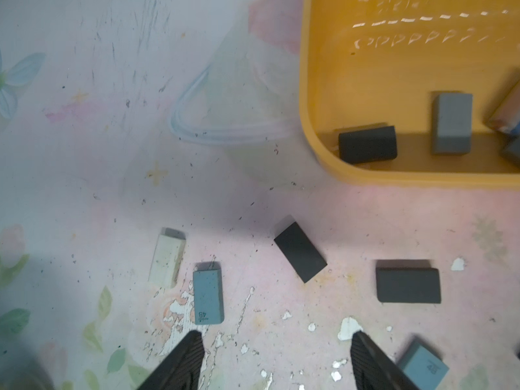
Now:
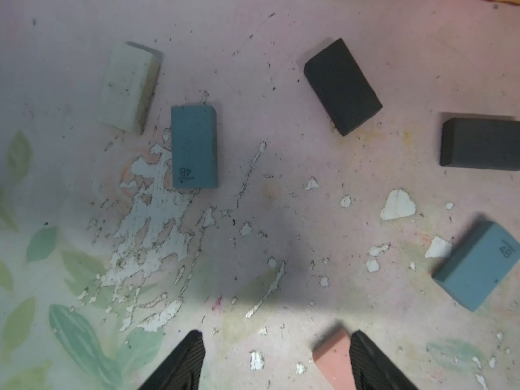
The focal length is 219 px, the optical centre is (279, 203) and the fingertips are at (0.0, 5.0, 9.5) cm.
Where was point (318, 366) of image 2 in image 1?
out of view
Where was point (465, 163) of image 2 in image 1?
[391, 301]
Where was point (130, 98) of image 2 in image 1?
[169, 269]
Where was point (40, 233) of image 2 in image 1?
[116, 353]
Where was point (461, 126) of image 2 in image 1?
[384, 275]
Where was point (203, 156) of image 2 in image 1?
[213, 303]
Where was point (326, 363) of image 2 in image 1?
out of view
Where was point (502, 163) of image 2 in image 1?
[419, 300]
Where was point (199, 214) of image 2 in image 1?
[213, 338]
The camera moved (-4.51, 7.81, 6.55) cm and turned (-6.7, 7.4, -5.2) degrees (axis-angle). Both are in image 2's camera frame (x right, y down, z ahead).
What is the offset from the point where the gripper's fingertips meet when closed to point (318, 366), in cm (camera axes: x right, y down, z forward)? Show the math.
Same point in image 1: out of view, so can't triangulate
Estimated depth ≈ 12.7 cm
Right of the camera ≈ 2.3 cm
Down from the camera ≈ 8.8 cm
From the fingertips = (right, down, depth) - fingertips = (2.3, 8.8, 12.7) - (0.0, 5.0, 9.5) = (2.3, 3.8, 3.2) cm
If I closed now, would that point be between the fingertips? no
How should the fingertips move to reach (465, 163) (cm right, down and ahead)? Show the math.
Same point in image 1: (391, 301)
Lens distortion: small
With the camera's turn undone = (391, 301) rotated by (6.7, -7.4, 5.2) degrees = (346, 275)
Disparity in x = 346 - 465 = -119 px
Pixels from centre = 346 - 279 = 67 px
Depth = (focal length × move right - pixels from centre × move ahead) / disparity = (219 × (-4.51) - 67 × 6.55) / (-119) = (-987.69 - 438.85) / (-119) = -1426.54 / (-119) = 12.0 cm
Right of the camera = (x - centre x) × depth / focal length = (465 - 279) × 12.0 / 219 = 10.2 cm
Down from the camera = (y - centre y) × depth / focal length = (163 - 203) × 12.0 / 219 = -2.2 cm
From the fingertips = (right, down, depth) - fingertips = (10.2, -2.2, 12.0) - (0.0, 5.0, 9.5) = (10.2, -7.2, 2.5) cm
If I closed now, would that point be between the fingertips? no
